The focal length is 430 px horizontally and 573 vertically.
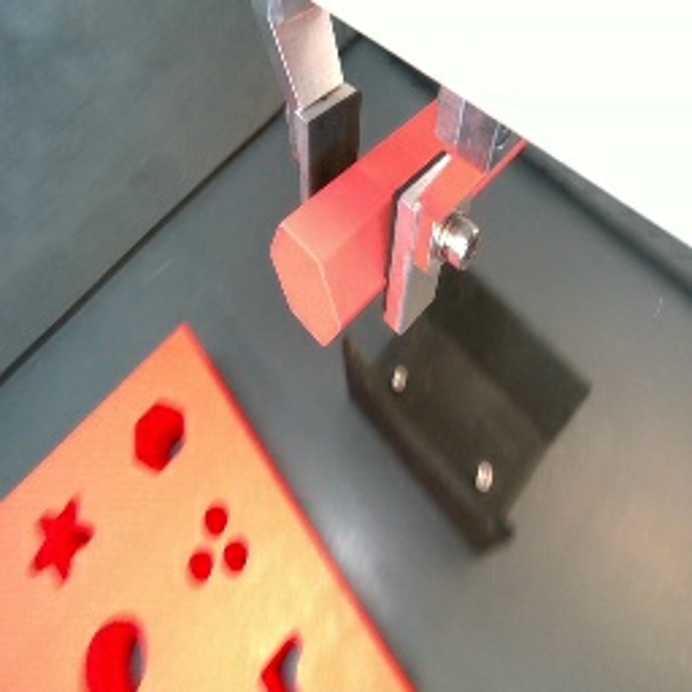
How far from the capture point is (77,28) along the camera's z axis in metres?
0.326

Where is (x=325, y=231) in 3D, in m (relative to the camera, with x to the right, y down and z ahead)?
(-0.003, -0.025, 0.121)

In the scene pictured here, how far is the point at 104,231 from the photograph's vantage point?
0.356 m

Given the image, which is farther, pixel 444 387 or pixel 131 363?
pixel 131 363

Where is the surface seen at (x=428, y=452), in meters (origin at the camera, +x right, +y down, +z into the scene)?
(0.052, 0.044, 0.241)

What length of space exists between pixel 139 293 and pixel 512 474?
31.4 centimetres

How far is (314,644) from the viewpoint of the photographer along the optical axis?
22.2cm

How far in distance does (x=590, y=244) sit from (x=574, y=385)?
0.121 meters

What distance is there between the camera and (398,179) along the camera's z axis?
0.131 meters

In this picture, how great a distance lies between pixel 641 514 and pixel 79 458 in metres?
0.364

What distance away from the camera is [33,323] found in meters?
0.345

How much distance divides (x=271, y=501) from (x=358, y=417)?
0.088 metres

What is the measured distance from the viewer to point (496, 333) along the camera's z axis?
0.295 metres

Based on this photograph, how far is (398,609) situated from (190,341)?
0.190 meters

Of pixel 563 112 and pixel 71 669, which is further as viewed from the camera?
pixel 71 669

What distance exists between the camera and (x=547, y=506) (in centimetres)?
28.1

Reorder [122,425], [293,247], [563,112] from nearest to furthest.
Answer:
1. [563,112]
2. [293,247]
3. [122,425]

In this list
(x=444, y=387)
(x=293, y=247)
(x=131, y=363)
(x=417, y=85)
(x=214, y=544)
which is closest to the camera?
(x=293, y=247)

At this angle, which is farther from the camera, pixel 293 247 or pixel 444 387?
pixel 444 387

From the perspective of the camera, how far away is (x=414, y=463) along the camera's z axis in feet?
0.875

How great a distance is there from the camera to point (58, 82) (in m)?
0.326

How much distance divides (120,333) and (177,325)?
49mm

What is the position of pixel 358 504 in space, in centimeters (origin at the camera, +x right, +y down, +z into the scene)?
(1.4, 8.0, 29.2)
